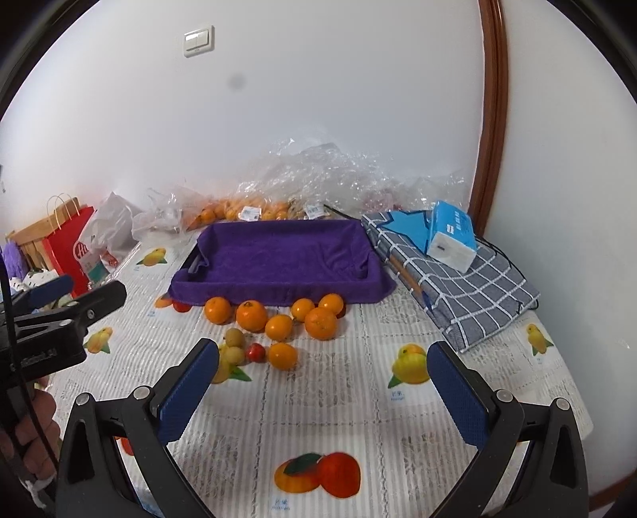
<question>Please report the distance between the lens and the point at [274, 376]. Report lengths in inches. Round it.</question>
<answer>10 in.</answer>
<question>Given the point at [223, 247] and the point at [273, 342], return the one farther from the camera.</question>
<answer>The point at [223, 247].</answer>
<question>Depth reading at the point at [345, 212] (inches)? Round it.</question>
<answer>21 in.</answer>
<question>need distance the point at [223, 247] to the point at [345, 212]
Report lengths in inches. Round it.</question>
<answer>11 in.</answer>
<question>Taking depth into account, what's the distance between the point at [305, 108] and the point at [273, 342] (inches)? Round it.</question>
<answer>21 in.</answer>
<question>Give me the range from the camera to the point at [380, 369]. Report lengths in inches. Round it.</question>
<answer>11 in.</answer>
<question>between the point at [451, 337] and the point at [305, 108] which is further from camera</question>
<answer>The point at [305, 108].</answer>
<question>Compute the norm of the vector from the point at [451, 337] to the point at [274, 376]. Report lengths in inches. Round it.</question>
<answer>9 in.</answer>
